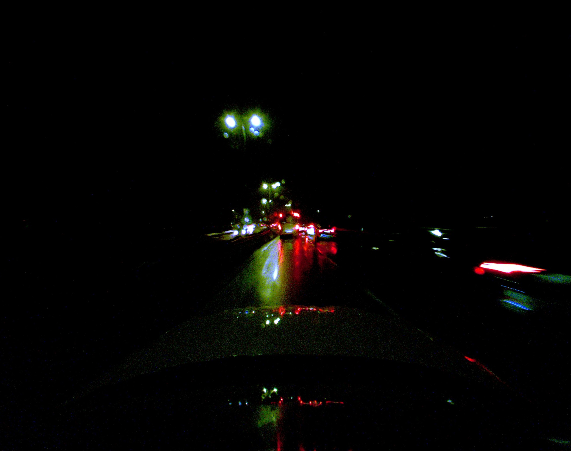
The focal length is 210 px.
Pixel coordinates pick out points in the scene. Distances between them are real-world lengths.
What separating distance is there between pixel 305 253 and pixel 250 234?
9.01 m

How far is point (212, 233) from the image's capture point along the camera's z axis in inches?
1594

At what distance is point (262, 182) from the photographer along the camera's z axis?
692 inches

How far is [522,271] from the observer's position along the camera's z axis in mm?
2876

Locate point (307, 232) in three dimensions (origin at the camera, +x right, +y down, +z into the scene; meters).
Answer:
(2.85, 1.36, 33.95)

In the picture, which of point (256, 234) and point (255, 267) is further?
point (256, 234)

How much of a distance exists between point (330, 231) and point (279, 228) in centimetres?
819

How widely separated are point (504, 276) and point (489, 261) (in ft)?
0.82

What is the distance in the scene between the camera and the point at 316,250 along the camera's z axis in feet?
42.1

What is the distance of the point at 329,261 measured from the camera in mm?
8929

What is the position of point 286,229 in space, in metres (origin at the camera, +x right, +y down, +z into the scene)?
(-0.43, 0.65, 27.17)

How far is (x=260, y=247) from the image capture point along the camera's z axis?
14.9m

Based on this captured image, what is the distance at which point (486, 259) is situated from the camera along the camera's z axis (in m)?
3.15

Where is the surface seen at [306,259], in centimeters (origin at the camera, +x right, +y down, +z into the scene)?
(80, 159, 990)

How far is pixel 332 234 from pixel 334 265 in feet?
42.3

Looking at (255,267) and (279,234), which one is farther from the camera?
(279,234)

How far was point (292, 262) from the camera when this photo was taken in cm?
886

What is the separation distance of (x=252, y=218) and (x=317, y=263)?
10.2 metres

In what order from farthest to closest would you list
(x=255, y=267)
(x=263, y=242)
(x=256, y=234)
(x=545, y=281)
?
(x=256, y=234), (x=263, y=242), (x=255, y=267), (x=545, y=281)

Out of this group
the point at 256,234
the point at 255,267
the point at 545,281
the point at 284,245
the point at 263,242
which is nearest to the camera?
the point at 545,281

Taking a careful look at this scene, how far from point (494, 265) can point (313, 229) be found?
1221 inches

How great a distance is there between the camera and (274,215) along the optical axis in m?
33.5

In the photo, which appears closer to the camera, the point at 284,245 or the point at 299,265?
the point at 299,265
